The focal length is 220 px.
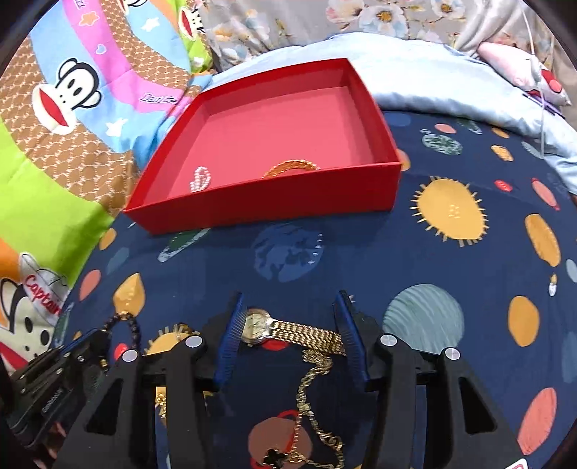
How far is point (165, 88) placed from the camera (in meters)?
0.450

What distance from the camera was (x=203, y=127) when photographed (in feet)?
1.037

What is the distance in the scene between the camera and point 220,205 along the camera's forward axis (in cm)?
16.4

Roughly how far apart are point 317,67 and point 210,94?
17.3cm

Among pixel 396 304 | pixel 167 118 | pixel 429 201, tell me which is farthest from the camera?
pixel 167 118

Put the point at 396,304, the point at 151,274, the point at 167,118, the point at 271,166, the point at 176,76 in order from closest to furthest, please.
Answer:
the point at 396,304 < the point at 151,274 < the point at 271,166 < the point at 167,118 < the point at 176,76

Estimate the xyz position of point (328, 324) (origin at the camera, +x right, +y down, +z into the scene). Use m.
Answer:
(0.023, 0.051, 0.120)

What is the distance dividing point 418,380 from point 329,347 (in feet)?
0.190

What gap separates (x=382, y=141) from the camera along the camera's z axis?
15.5cm

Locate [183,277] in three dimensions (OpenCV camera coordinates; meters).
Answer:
(-0.085, 0.034, 0.166)

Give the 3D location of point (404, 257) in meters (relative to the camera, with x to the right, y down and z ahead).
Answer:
(0.076, 0.015, 0.133)

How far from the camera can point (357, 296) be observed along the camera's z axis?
126mm

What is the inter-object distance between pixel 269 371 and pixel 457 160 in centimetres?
25.8

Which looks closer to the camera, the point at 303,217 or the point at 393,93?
the point at 303,217

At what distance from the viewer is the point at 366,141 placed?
207mm

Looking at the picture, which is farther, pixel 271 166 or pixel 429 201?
pixel 271 166

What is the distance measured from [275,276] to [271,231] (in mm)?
39

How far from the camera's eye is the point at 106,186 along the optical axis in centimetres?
28.9

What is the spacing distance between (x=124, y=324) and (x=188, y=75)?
691 millimetres

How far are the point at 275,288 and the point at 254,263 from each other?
0.026m

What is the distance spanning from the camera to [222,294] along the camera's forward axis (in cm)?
14.8

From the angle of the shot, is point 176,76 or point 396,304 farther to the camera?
point 176,76

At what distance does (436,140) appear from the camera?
0.210 m
